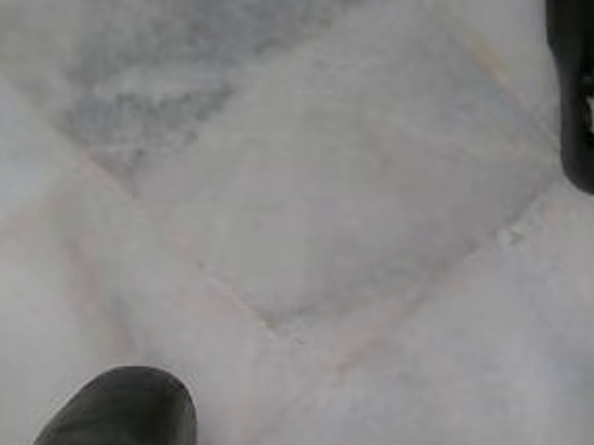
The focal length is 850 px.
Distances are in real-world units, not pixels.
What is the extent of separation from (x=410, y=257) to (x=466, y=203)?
0.187 feet

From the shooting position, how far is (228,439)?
68.2cm

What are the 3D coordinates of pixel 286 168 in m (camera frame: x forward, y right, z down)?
(0.626, -0.007, -0.038)

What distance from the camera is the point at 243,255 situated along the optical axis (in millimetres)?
647

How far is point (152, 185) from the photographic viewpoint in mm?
647

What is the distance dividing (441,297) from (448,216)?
62 millimetres

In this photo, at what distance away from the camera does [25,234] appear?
2.213 feet

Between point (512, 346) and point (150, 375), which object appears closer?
point (150, 375)

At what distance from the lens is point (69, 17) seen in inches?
24.77

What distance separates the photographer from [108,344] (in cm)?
68.3

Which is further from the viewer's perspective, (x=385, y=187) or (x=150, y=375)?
(x=385, y=187)

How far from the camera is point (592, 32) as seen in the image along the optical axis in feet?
1.775

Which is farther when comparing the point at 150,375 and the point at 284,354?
the point at 284,354

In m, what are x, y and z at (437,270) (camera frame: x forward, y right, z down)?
(0.624, 0.105, 0.036)

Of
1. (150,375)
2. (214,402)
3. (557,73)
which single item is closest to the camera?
(150,375)

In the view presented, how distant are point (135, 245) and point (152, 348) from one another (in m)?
0.085

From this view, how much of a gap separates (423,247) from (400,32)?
0.152 m

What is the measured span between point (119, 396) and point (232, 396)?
599 mm

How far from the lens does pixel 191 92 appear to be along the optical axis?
0.626 meters

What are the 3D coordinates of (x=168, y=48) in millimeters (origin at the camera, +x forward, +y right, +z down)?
(622, -90, -122)

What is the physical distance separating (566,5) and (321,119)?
0.180 m

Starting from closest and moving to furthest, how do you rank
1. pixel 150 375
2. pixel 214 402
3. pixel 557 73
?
pixel 150 375 < pixel 557 73 < pixel 214 402

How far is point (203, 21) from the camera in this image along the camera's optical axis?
614 millimetres
